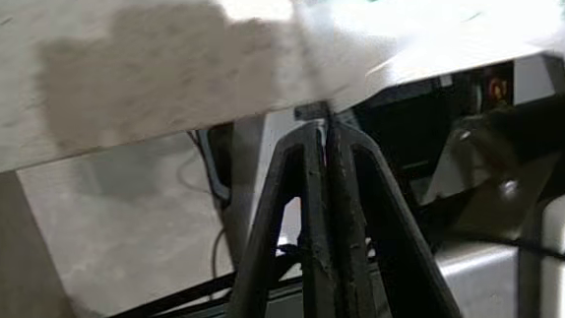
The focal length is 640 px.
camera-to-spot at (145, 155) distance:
43 inches
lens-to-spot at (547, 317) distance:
15 inches
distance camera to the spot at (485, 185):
15 inches
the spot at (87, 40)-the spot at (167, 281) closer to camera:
the spot at (87, 40)
